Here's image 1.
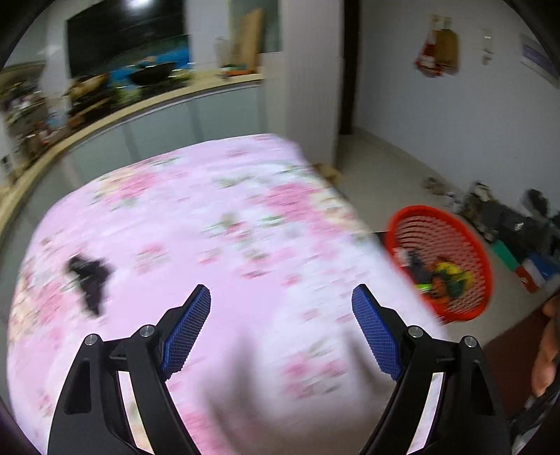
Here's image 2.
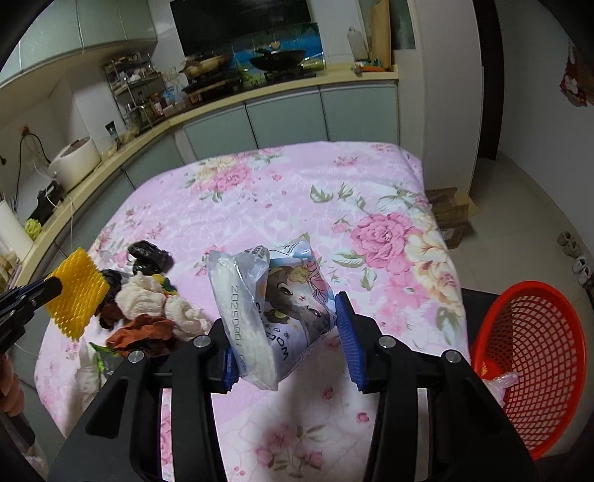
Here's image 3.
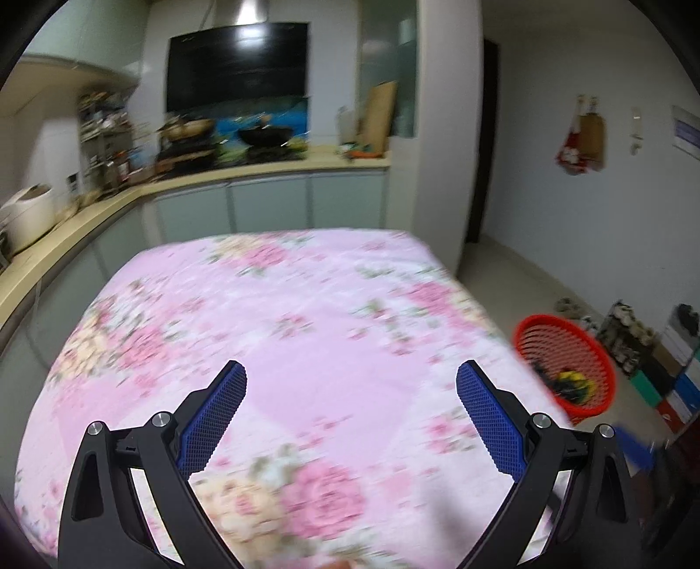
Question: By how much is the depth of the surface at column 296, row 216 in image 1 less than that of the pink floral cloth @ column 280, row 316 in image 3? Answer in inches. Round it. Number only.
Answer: 3

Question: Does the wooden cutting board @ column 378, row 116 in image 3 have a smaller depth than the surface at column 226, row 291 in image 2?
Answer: No

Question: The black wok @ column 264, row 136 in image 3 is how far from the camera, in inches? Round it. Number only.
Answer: 43

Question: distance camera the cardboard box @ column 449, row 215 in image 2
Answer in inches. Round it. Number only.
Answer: 33

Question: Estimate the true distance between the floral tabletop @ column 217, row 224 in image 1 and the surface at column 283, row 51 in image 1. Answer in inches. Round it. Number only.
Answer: 35

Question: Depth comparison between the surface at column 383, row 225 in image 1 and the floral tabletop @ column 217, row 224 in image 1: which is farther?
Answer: surface at column 383, row 225 in image 1

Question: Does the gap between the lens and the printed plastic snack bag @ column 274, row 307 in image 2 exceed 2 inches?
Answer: Yes

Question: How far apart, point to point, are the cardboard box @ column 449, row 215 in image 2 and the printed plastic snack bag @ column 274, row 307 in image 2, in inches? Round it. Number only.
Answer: 40

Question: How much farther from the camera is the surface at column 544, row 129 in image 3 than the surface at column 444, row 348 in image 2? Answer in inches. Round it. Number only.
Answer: 49

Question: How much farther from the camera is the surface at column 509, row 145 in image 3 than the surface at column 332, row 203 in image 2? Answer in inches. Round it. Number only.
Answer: 59

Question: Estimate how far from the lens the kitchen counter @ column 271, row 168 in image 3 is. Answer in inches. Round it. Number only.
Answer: 42

